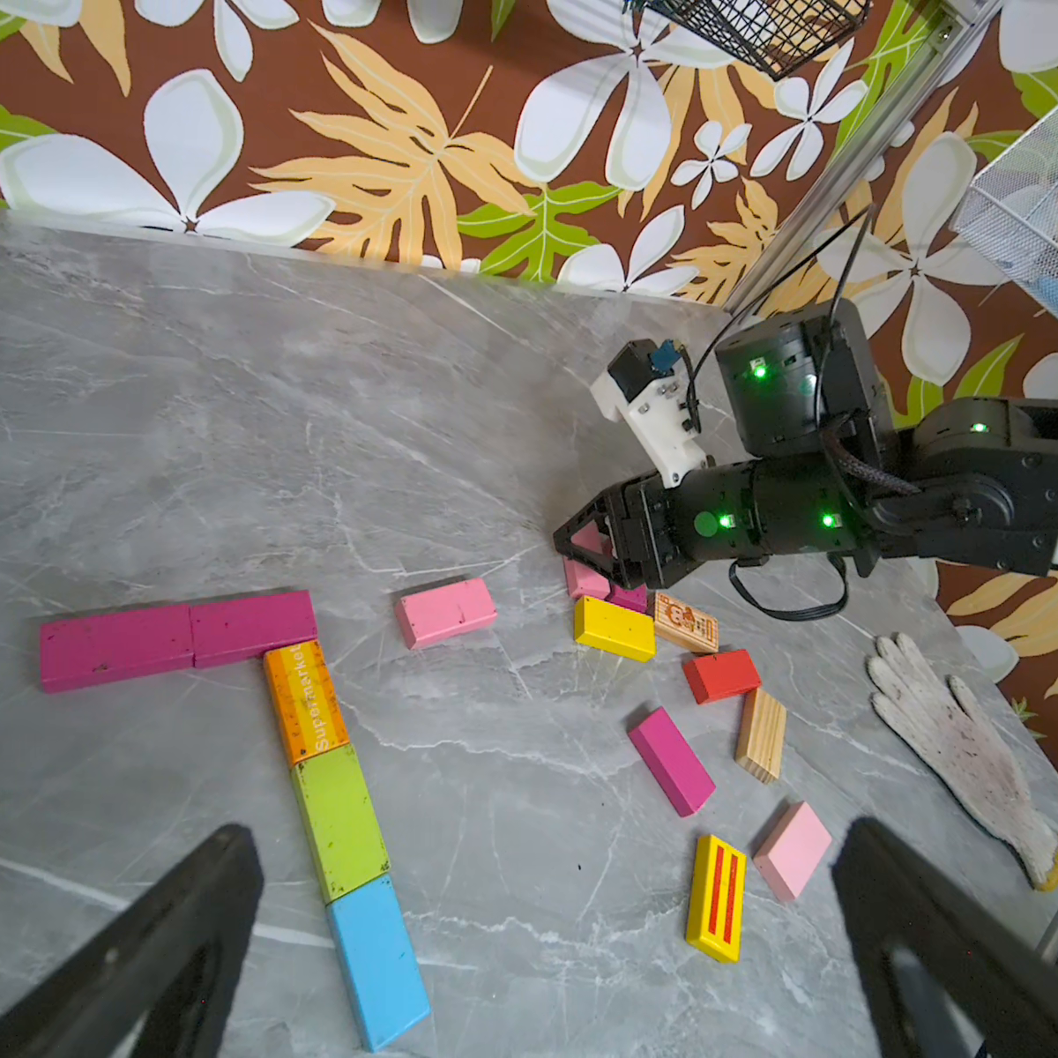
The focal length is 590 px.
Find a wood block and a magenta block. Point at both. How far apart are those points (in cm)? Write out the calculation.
Wood block: pixel (299, 677), depth ≈ 31.5 cm
Magenta block: pixel (241, 629), depth ≈ 31.5 cm
Offset across the image ≈ 3.9 cm
Depth offset = 31.5 - 31.5 = 0.0 cm
Distance = sqrt(offset across the image^2 + depth offset^2) = sqrt(3.9^2 + 0.0^2) = 3.9 cm
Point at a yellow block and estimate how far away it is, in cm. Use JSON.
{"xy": [616, 629], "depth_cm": 43.1}
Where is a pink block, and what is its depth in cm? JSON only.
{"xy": [658, 740], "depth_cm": 39.7}
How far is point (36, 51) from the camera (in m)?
0.373
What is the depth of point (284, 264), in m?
0.499
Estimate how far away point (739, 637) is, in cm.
50.9
